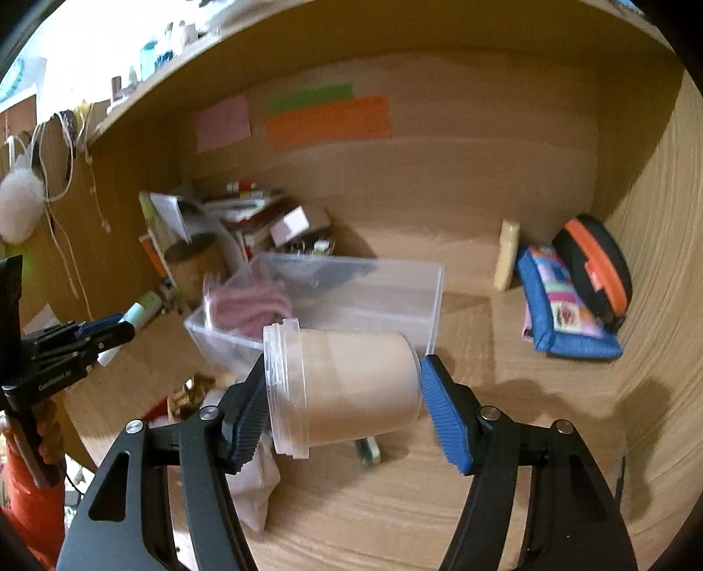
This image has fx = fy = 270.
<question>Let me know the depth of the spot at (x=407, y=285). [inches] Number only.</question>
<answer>12.8</answer>
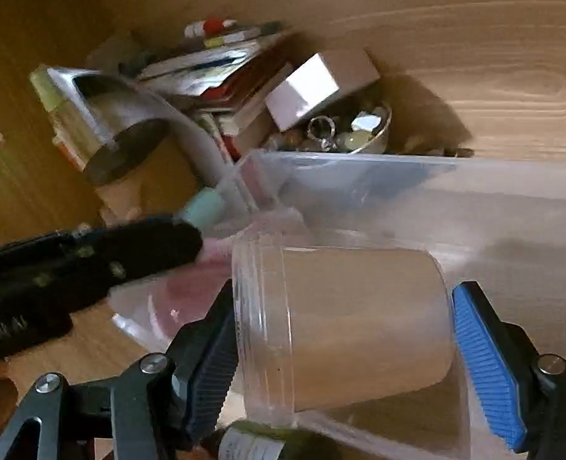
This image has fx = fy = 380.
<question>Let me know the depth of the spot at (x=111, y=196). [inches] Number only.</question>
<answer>12.0</answer>
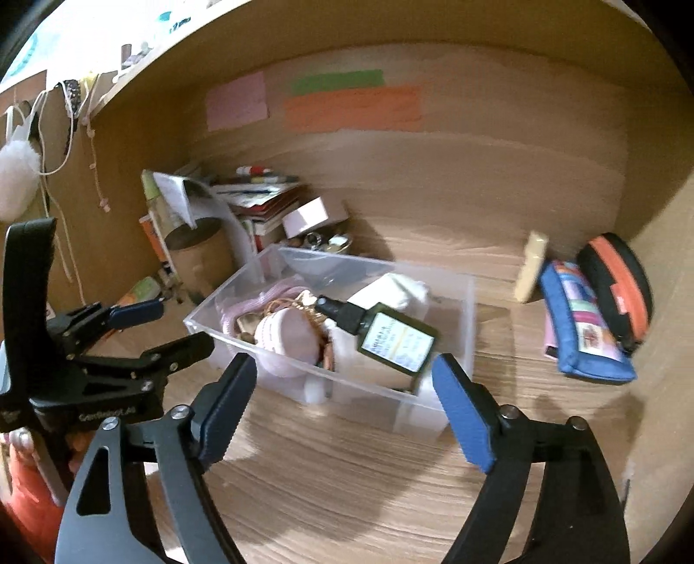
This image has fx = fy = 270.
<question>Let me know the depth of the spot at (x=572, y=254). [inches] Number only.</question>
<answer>11.5</answer>
